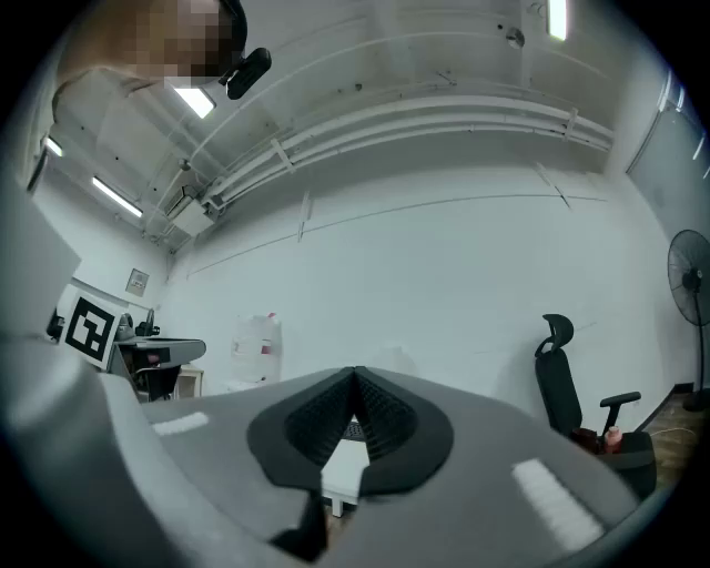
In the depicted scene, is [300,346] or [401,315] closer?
[401,315]

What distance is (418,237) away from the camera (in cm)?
112.2

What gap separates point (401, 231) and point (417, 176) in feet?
2.289

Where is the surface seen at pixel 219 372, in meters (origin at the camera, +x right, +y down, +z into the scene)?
(-1.336, 0.884, 1.256)

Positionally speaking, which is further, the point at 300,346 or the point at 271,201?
the point at 271,201

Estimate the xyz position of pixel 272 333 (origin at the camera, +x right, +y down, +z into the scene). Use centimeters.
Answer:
(-62.8, 38.8, 116.1)

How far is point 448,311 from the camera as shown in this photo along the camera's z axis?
0.885m

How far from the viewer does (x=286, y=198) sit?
193.5 centimetres

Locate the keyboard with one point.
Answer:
[352, 428]

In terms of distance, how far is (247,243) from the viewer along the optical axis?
1.818 m

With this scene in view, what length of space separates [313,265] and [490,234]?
1.345 metres

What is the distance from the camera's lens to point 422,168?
4.651 ft

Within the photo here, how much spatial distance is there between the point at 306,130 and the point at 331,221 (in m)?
0.864

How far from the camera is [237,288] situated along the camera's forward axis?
1.562m

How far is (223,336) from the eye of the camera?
139.2 centimetres

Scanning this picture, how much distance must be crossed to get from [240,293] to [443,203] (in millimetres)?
2043

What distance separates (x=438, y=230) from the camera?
1.096 meters

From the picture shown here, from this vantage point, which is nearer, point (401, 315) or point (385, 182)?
point (401, 315)
